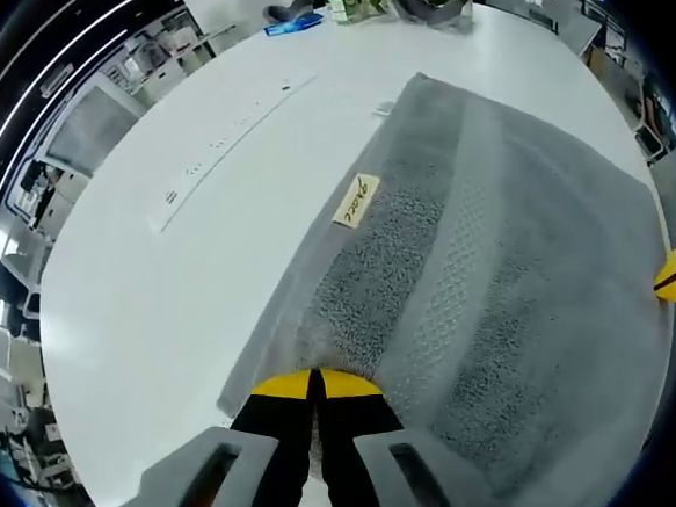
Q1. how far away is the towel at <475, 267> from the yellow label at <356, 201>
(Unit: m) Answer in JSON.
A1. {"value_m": 0.084}

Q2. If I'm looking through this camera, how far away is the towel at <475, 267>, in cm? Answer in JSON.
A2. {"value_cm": 11.9}

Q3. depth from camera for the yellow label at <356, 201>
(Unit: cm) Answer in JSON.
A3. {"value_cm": 15.6}

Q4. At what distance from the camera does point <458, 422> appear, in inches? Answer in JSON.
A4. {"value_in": 3.4}

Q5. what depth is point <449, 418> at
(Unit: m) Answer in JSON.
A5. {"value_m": 0.089}

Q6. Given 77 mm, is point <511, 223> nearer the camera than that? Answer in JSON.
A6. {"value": false}

